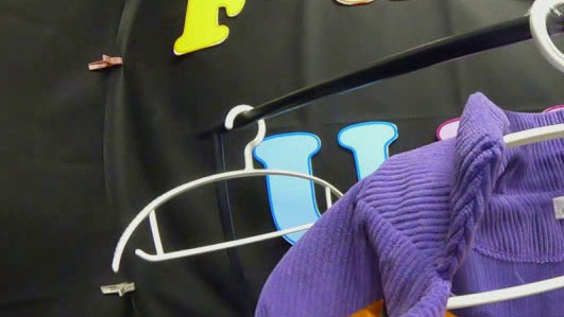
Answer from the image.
Of the pair the point at column 292, row 216 and the point at column 177, row 111, the one farther out is the point at column 177, row 111.
The distance from the camera to the point at column 481, row 33 is 0.170 m.
The scene depth at the point at column 300, row 49 is 0.764 m.
Depth-wise, of the point at column 296, row 299 and the point at column 529, row 81, the nearer is the point at column 296, row 299.
